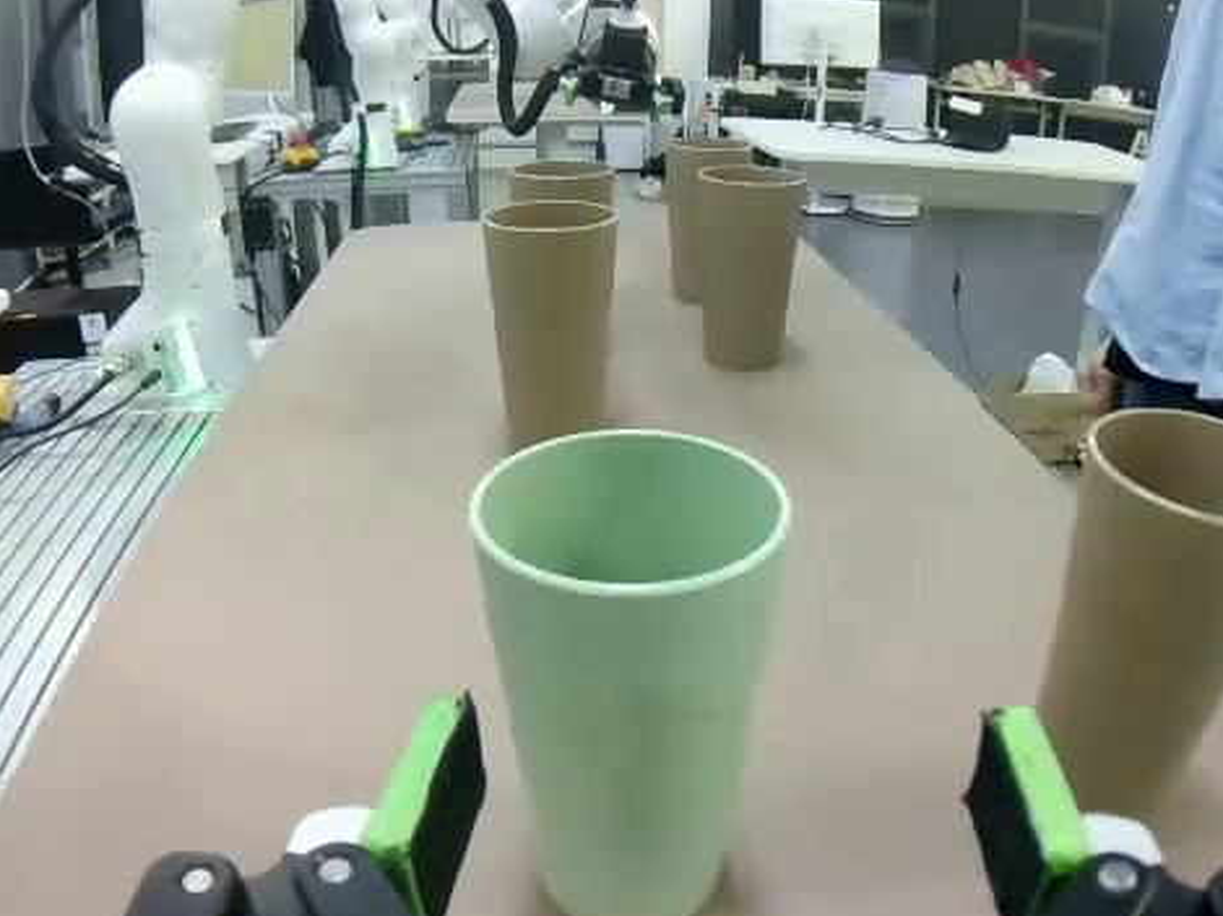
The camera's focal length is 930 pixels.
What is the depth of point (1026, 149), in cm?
226.6
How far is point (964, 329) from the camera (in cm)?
400.1
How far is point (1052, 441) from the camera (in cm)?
254.1
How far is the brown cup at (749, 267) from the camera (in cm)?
76.0
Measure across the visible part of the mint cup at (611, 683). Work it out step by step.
Physical size ≈ 7.0 cm
Edges: (503, 683), (755, 683)
Apparent size = 755 − 503 = 252 px
